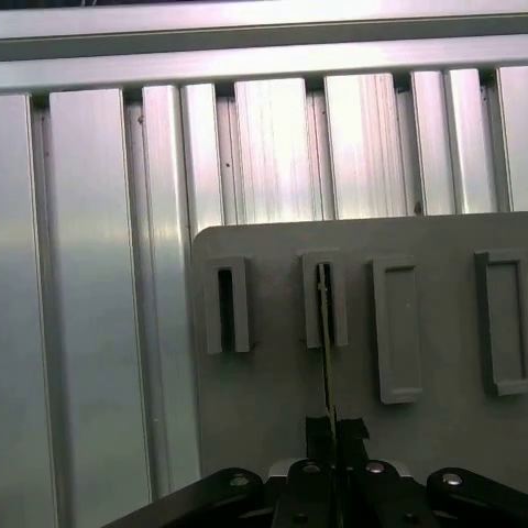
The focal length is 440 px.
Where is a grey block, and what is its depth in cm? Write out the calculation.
Pixel: (504, 296)
Edge pixels: (501, 250), (511, 393)
Apparent size = √((511 - 501)² + (393 - 250)²) = 143 px
Actual size ≈ 5.8 cm
Depth = focal length · actual size / apparent size = 440 · 5.8 / 143 = 17.8 cm
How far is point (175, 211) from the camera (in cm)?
18.9
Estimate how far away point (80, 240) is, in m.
0.187
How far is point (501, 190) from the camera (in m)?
0.196
